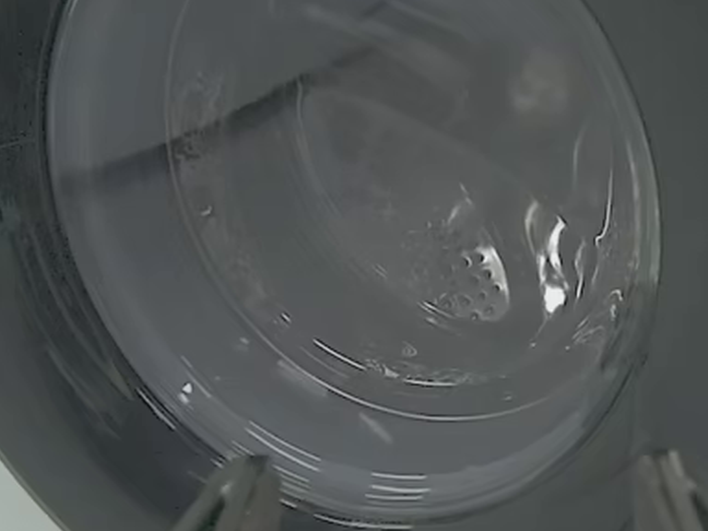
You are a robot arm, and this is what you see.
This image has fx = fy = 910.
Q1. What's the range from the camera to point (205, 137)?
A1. 466 mm

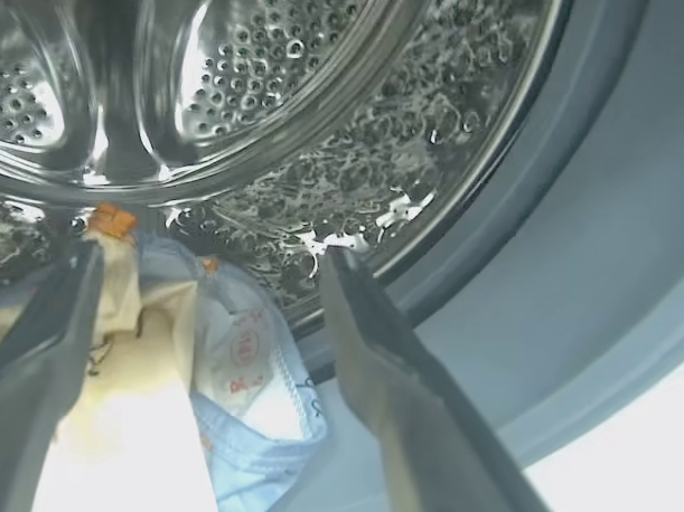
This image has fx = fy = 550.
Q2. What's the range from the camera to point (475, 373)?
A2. 175 mm

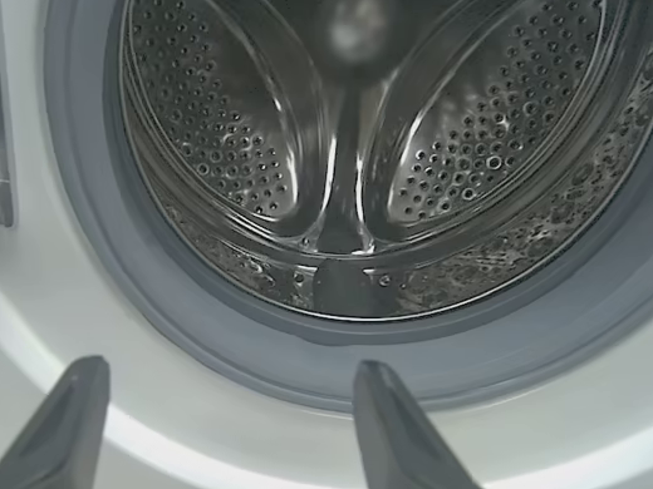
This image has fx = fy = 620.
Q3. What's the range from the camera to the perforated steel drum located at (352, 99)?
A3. 635 mm

